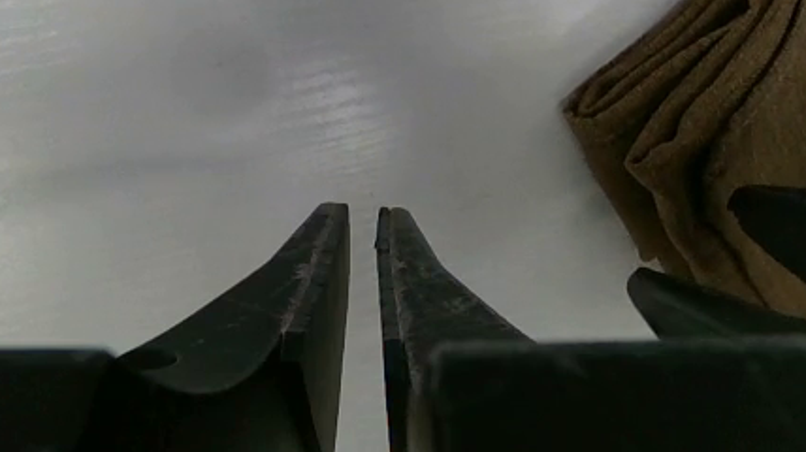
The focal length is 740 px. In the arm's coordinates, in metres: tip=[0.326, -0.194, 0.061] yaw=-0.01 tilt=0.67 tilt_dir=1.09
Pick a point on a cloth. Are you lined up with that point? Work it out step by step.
Cloth: pixel (744, 91)
Going straight down, the gripper lands at: (306, 147)
Error right in the image: about 0.120 m
Error up in the image: about 0.010 m
Image right, in the arm's axes = (cos(yaw), sin(yaw)) = (cos(-0.01), sin(-0.01)) = (1.000, -0.010)
Image up, in the arm's axes = (-sin(yaw), cos(yaw)) = (0.010, 1.000)
Move = error right * image right + error up * image up = 0.120 * (1.000, -0.010) + 0.010 * (0.010, 1.000) = (0.120, 0.009) m
Goal = tip + move = (0.326, -0.194) + (0.120, 0.009) = (0.446, -0.185) m
Length of the move = sqrt(0.120^2 + 0.009^2) = 0.120 m
Lined up (within 0.02 m)? 0.120 >= 0.02, so no
